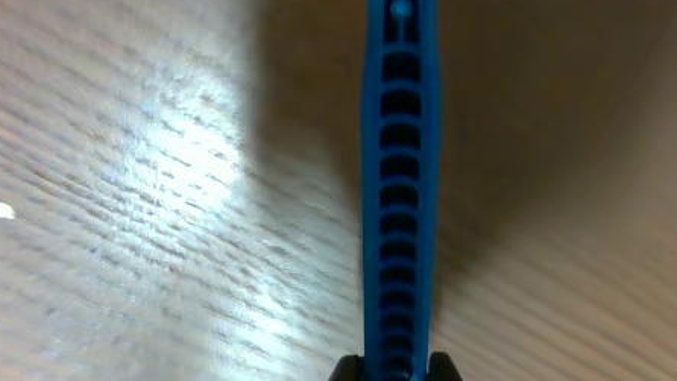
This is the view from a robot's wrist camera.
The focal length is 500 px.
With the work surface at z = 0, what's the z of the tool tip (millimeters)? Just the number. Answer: 16
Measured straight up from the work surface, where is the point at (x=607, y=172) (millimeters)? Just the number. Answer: 0
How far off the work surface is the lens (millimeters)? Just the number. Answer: 86
